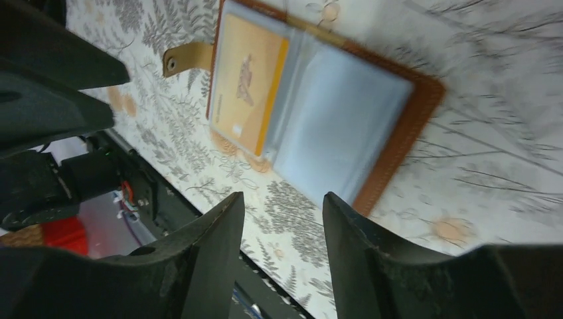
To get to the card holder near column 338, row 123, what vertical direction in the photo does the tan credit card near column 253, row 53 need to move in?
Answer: Down
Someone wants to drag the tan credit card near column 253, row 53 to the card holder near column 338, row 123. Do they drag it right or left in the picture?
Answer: Right
